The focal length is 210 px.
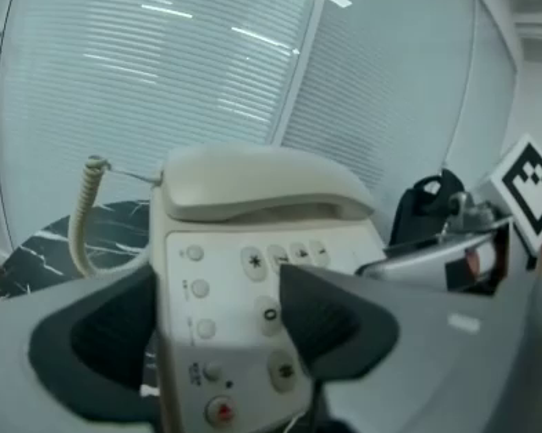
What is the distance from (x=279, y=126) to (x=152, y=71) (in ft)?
1.570

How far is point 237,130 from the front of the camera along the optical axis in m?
0.673

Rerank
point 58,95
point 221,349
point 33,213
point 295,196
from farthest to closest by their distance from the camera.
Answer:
1. point 33,213
2. point 58,95
3. point 295,196
4. point 221,349

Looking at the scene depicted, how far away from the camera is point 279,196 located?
0.356 feet

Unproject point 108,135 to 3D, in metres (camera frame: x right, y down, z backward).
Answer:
(-0.530, -0.252, -0.509)

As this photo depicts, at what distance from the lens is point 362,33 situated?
0.635m

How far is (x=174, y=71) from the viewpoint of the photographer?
1.613ft

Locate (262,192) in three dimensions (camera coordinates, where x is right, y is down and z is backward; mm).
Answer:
(-4, -12, -106)

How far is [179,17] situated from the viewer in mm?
406

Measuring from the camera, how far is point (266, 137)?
0.726 m

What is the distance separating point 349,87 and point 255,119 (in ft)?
1.350

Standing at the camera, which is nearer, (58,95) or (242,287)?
(242,287)

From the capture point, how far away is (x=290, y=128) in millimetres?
740

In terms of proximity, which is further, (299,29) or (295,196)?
(299,29)

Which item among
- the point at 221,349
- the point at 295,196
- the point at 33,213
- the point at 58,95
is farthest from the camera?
the point at 33,213

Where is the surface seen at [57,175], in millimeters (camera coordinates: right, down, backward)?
(-771, -110, -496)

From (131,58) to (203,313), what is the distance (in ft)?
2.375

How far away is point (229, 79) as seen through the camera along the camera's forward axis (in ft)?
1.874

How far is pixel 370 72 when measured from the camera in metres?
0.732

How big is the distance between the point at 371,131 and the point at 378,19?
479mm

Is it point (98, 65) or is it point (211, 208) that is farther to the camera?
point (98, 65)

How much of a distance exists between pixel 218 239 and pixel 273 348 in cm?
5.9

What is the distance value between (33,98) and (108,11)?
1.342ft
